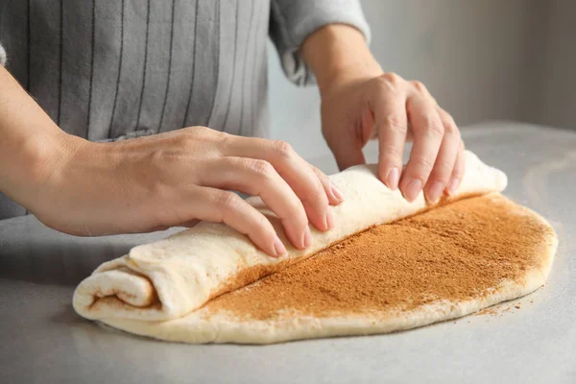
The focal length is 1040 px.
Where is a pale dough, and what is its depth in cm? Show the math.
Location: (227, 259)
Endpoints: (77, 305), (553, 240)
Span in the image = √((553 - 77)² + (305 - 240)²) = 480 px
True span ≈ 30.0 cm
Depth = focal length × true span / span in the image = 1040 × 30.0 / 480 = 65.0 cm
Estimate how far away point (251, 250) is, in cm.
68.9
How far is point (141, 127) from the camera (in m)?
0.91
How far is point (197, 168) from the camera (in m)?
0.69
